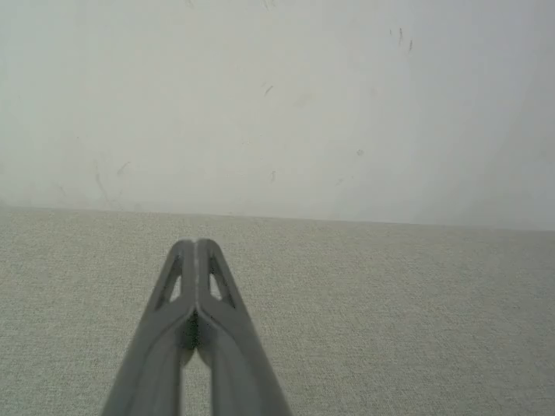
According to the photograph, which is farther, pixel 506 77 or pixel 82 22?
pixel 506 77

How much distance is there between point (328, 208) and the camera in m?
0.657

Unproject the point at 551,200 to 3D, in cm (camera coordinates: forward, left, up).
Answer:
(73.3, -46.5, 1.4)

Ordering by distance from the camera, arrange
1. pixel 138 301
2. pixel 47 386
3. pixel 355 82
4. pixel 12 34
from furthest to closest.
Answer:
1. pixel 355 82
2. pixel 12 34
3. pixel 138 301
4. pixel 47 386

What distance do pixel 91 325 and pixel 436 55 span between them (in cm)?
54.3

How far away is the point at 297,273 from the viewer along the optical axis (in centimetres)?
34.8

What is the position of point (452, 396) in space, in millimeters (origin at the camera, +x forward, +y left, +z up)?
(265, -109, -119)

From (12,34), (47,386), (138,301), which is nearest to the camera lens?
(47,386)

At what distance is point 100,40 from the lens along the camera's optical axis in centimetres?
44.7

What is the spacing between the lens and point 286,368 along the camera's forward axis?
25.8 centimetres

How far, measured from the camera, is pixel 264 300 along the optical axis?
12.21 inches

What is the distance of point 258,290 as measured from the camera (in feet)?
1.052

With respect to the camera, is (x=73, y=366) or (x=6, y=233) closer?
(x=73, y=366)

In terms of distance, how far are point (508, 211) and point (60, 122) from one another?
746mm

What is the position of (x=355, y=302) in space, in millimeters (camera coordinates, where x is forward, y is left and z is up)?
(328, -61, -76)

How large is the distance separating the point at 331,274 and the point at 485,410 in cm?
14.1

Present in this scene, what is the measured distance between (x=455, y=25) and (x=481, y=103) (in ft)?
0.422

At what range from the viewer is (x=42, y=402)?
20.5cm

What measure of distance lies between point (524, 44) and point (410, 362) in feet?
1.663

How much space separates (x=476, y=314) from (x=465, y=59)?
385 mm

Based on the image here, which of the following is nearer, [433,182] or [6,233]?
[6,233]

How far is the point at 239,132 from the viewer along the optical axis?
55.4 centimetres

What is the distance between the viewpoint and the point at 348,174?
2.066 feet
